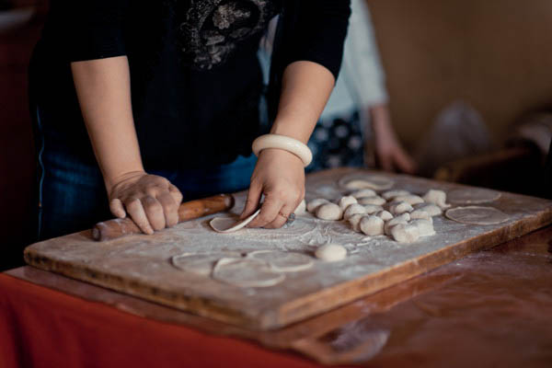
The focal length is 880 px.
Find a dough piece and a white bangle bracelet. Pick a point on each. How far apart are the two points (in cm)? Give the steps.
Dough piece: at (246, 272), depth ≈ 104.2 cm
White bangle bracelet: at (283, 145), depth ≈ 123.7 cm
Offset in the image plane ≈ 16.5 cm
Depth offset = 123.7 - 104.2 = 19.5 cm
Distance = √(offset in the image plane² + depth offset²) = √(16.5² + 19.5²) = 25.5 cm
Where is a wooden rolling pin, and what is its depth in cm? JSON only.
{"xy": [184, 214], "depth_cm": 124.0}
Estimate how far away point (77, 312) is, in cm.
101.3
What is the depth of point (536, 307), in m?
1.00
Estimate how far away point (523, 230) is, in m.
1.24
